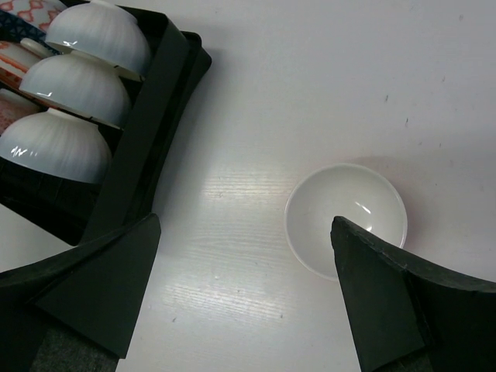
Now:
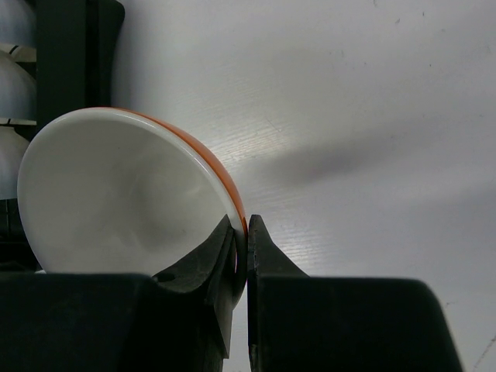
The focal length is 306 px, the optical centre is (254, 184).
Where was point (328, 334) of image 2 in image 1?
on the gripper
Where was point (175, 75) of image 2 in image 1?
[234, 124]
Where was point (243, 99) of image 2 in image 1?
[282, 161]
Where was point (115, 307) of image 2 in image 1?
on the gripper
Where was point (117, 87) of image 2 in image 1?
[183, 116]
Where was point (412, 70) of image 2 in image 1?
[420, 184]
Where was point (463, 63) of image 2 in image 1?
[459, 192]
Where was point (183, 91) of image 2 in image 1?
[236, 138]
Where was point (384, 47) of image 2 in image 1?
[403, 160]
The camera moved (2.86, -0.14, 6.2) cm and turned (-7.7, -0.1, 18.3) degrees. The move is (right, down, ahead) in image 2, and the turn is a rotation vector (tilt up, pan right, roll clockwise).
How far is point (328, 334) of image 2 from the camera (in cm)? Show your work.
Same point in image 1: it moves with the camera, so can't triangulate
Estimated depth ≈ 3.0 cm
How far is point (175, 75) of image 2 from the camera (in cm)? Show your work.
Same point in image 1: (234, 124)
Lens distortion: small
Corrected for the turn = (234, 124) rotated by (7.7, 0.1, -18.3) degrees = (209, 90)
Parallax in x = 209 - 175 = 34 px
Pixels from centre = 209 - 254 = -45 px
Depth = (focal length × move right - pixels from centre × move ahead) / parallax = (306 × 2.86 - (-45) × 6.2) / 34 = (875.16 - (-279)) / 34 = 1154.16 / 34 = 33.9 cm
